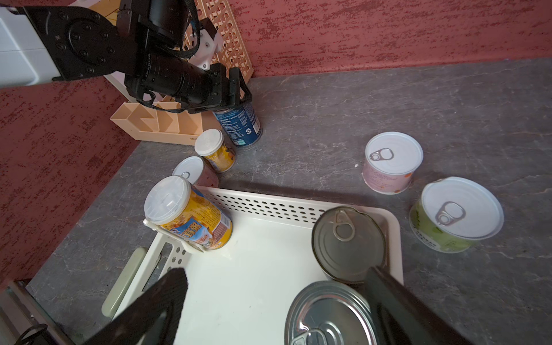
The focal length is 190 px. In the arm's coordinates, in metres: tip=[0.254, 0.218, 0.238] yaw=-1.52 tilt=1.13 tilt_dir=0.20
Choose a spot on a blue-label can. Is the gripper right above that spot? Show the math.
Blue-label can: at (331, 317)
Spot straight below the gripper: (311, 301)
Gap right in the picture ≈ 0.016 m
Gap up in the picture ≈ -0.012 m
Picture right, in the arm's axes = (cos(yaw), sin(yaw)) = (cos(-1.52), sin(-1.52)) = (0.051, -0.999)
Picture up, in the arm's axes = (-sin(yaw), cos(yaw)) = (0.999, 0.051)
Move = gap right × picture right + gap up × picture up = 0.016 × (0.051, -0.999) + (-0.012) × (0.999, 0.051) = (-0.011, -0.017) m
Goal = tip + move = (0.254, 0.218) + (-0.011, -0.017) = (0.243, 0.201) m
Length of the move = √((-0.011)² + (-0.017)²) = 0.02025 m
Lined up (within 0.02 m)? 0.02025 ≥ 0.02, so no
